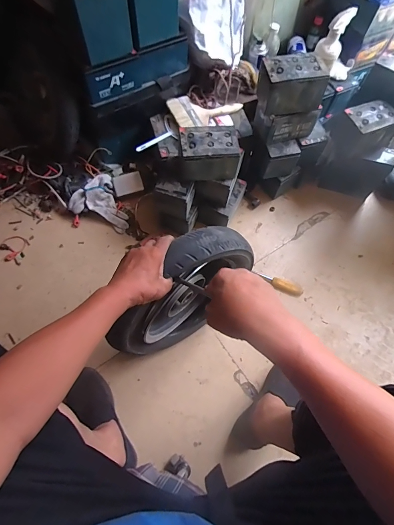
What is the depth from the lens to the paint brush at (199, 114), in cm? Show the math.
Edges: (170, 111), (242, 106)
Real size across the line of sight ≈ 23.2 cm
Size in the image = √((242 − 170)² + (111 − 106)²) = 72 px
Focal length ≈ 310 px
Distance from the camera = focal length × real size ÷ size in the image = 310 × 23.2 ÷ 72 = 99.9 cm
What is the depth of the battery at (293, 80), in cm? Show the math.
Edges: (257, 83), (328, 83)
Real size across the line of sight ≈ 18.7 cm
Size in the image = 328 − 257 = 71 px
Distance from the camera = focal length × real size ÷ size in the image = 310 × 18.7 ÷ 71 = 81.6 cm
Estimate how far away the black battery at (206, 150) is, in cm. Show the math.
Edges: (180, 150), (241, 150)
Real size across the line of sight ≈ 16.7 cm
Size in the image = 241 − 180 = 61 px
Distance from the camera = focal length × real size ÷ size in the image = 310 × 16.7 ÷ 61 = 84.9 cm
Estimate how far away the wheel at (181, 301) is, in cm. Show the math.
Edges: (233, 229), (125, 353)
Real size across the line of sight ≈ 37.1 cm
Size in the image = √((233 − 125)² + (353 − 229)²) = 164 px
Distance from the camera = focal length × real size ÷ size in the image = 310 × 37.1 ÷ 164 = 70.1 cm
